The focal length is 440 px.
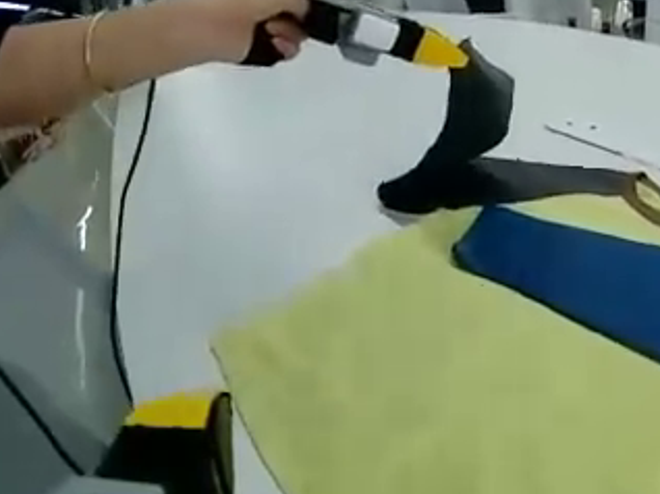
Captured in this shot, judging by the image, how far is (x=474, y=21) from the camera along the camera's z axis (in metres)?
1.203

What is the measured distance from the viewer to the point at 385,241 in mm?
410

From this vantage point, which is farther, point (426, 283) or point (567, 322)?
point (426, 283)

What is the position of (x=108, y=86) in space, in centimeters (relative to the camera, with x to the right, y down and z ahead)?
(-16.5, -10.2, 26.6)

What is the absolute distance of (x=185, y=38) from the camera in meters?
0.257

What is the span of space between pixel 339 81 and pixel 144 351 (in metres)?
0.705

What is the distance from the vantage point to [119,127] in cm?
108.0

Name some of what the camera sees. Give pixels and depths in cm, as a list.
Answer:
- yellow-and-blue garment (513, 438): 22.6 cm
- shirt (513, 397): 24.7 cm
- dark sleeve (455, 144): 36.4 cm
- table (264, 189): 56.2 cm
- strip (648, 158): 40.2 cm

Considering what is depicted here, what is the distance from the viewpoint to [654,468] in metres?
0.173

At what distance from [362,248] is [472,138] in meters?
0.144

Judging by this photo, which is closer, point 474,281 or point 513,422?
point 513,422

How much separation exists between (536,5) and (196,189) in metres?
2.825

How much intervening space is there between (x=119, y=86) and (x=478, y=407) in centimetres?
31.9

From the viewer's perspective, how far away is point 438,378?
0.909ft

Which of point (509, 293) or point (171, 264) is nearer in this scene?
point (509, 293)

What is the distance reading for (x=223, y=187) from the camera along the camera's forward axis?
0.598 m

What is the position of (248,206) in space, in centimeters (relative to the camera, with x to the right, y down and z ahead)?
(-10.4, -4.7, 53.7)

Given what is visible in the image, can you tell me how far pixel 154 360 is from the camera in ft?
1.194
